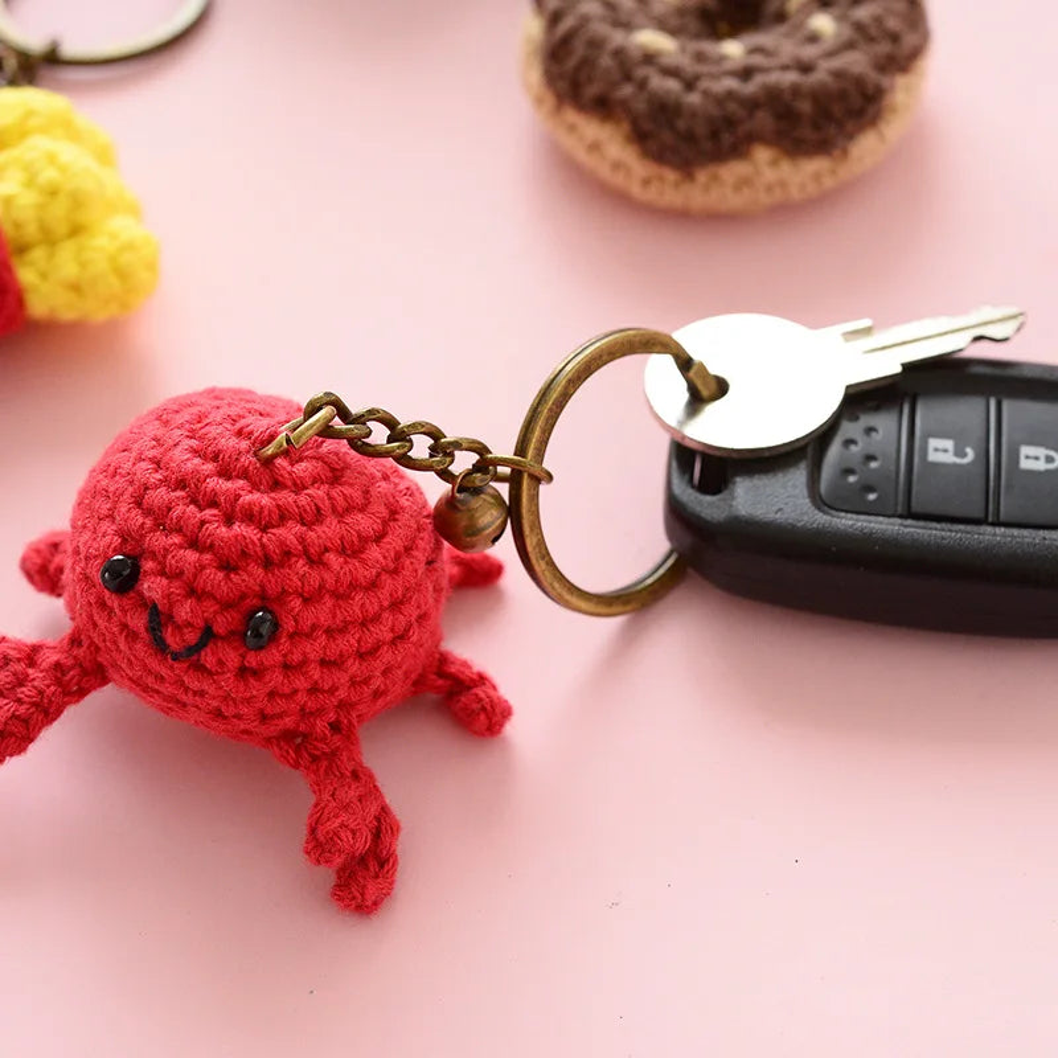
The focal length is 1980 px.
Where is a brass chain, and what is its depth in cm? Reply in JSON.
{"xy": [400, 443], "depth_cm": 21.1}
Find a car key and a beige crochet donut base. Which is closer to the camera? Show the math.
Car key: pixel (796, 373), depth ≈ 24.2 cm
Beige crochet donut base: pixel (721, 176), depth ≈ 27.1 cm
Depths: 24.2 < 27.1
Closer to the camera: car key
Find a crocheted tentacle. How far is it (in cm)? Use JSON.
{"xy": [348, 821], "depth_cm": 21.3}
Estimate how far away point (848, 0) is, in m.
0.28
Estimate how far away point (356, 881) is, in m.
0.21
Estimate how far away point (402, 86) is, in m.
0.30
